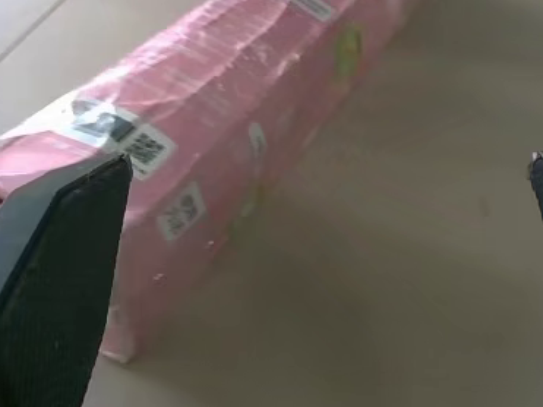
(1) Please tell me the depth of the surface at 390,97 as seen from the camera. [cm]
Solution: 26 cm
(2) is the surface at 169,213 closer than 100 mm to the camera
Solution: no
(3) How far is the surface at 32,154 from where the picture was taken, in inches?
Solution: 6 in
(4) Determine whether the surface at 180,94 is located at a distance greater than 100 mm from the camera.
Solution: yes
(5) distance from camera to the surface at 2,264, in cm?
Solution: 6 cm
